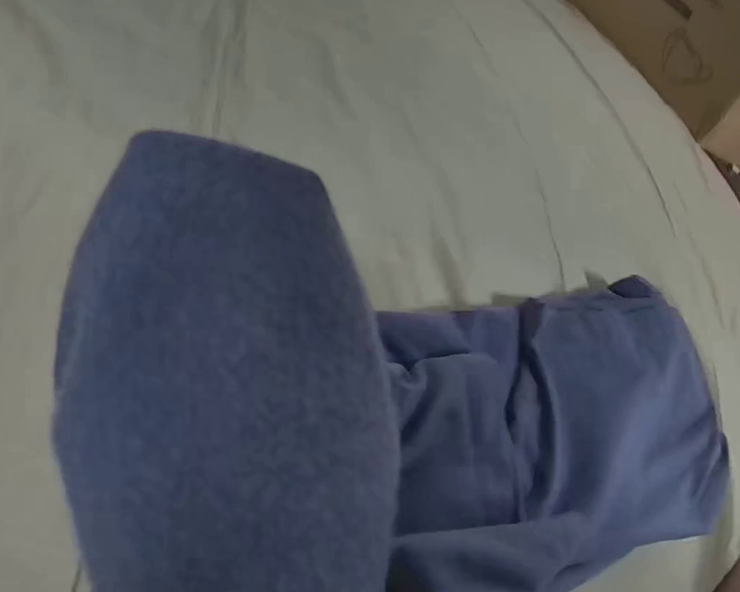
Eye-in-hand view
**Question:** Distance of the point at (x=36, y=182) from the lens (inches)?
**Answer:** about 7.9in

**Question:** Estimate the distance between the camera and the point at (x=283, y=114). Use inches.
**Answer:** about 10.6in

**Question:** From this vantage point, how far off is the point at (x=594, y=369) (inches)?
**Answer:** about 9.2in

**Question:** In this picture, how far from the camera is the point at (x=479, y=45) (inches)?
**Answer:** about 15.7in

